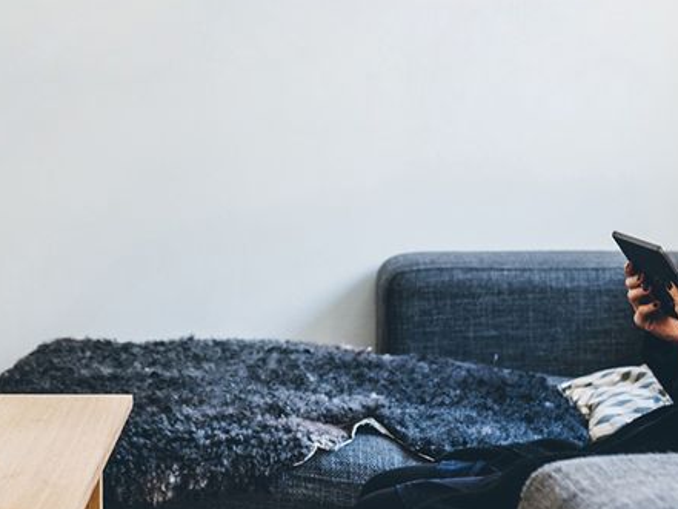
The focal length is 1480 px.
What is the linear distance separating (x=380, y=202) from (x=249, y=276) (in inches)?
13.4

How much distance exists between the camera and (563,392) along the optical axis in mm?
2782

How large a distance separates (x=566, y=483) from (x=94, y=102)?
2.31 metres

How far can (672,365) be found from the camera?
2.04 metres

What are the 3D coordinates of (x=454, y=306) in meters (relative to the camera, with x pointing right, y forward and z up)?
(0.23, 3.07, -0.11)

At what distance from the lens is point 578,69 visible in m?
3.39

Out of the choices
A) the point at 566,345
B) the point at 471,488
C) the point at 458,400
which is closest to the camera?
the point at 471,488

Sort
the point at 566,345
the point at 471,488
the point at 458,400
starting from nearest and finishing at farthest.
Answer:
1. the point at 471,488
2. the point at 458,400
3. the point at 566,345

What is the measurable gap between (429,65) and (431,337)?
66 cm

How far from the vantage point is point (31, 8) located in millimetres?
3315

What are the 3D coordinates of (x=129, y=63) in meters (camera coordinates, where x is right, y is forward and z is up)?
(-0.47, 3.34, 0.43)

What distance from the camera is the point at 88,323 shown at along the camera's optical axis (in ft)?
11.1

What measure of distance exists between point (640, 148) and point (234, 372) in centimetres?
118

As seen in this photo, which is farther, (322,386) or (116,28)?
(116,28)

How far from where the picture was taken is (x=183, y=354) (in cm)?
293

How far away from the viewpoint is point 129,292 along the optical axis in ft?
11.1

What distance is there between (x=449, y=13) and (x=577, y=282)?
0.71 meters

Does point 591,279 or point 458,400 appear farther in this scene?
point 591,279

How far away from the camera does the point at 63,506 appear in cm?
138

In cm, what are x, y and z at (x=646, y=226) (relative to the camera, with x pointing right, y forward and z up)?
(69, 343, 6)

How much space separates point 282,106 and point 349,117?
15 cm

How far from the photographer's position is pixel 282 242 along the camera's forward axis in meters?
3.38

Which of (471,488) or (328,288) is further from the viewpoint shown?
(328,288)
